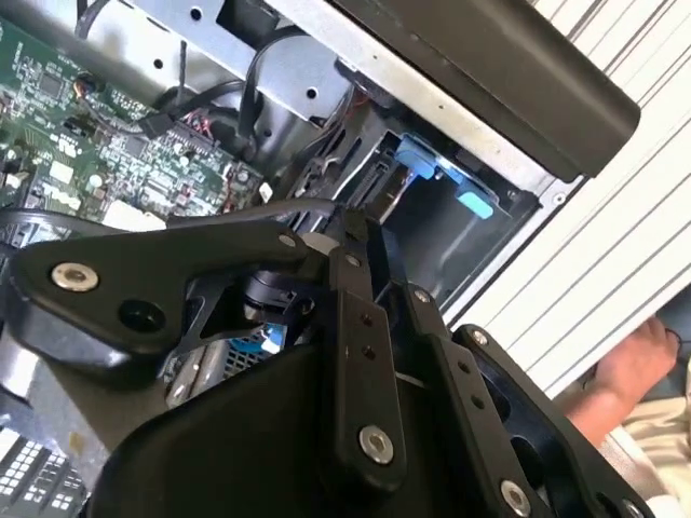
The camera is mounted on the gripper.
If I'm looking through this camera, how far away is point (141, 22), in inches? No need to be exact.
~11 in
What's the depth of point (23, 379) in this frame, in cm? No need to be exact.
~6 cm
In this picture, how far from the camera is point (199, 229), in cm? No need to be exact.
~10 cm
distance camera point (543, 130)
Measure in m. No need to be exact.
~0.15 m
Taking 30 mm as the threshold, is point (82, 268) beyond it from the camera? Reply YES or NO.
YES
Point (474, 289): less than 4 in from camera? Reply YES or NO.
NO
